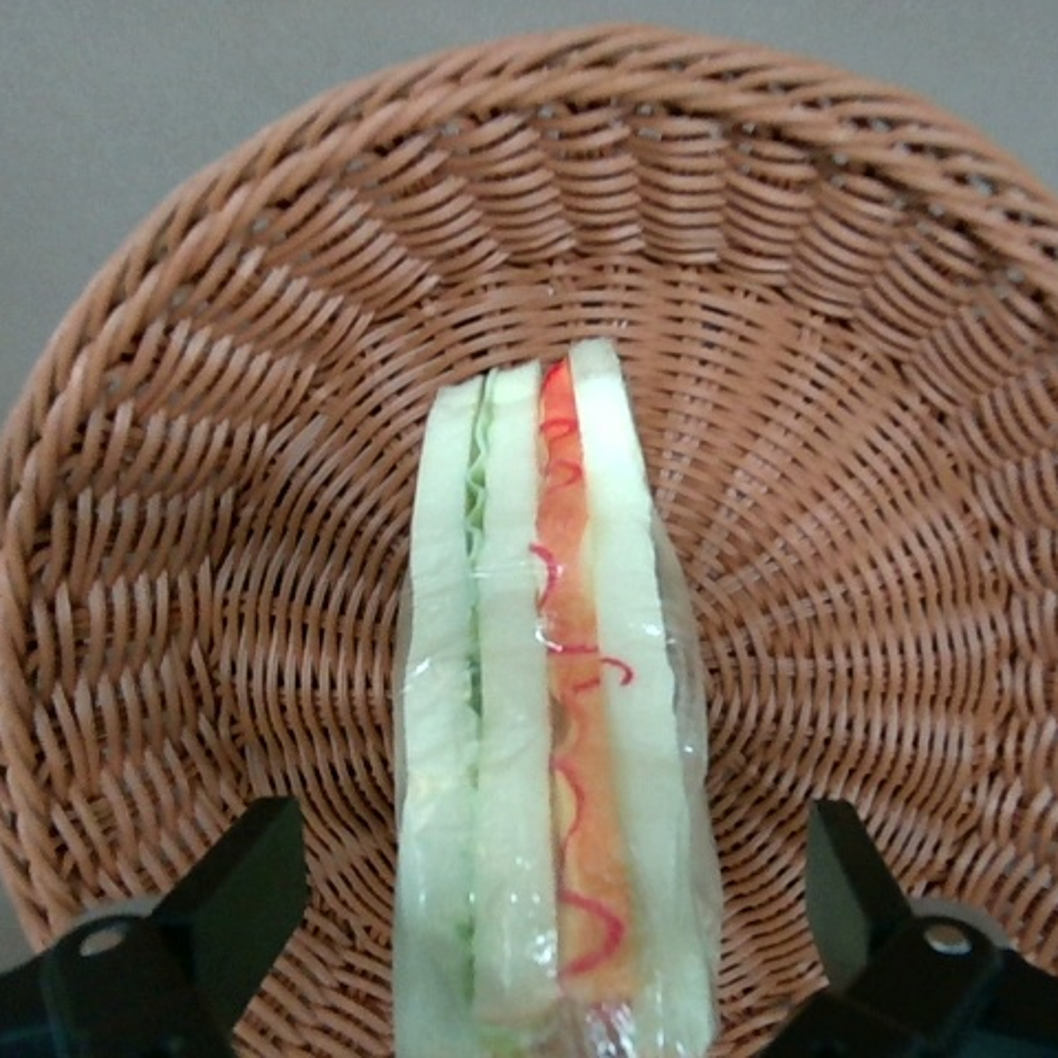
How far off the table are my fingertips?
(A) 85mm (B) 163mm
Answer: (A)
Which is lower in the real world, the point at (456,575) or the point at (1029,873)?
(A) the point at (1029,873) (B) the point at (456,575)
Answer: (A)
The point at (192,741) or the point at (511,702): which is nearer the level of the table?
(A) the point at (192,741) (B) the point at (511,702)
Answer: (A)
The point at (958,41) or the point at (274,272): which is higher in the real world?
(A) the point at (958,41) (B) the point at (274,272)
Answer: (B)
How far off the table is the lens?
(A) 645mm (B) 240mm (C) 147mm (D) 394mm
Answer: (B)
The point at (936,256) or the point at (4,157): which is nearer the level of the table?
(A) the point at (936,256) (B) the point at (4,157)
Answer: (B)
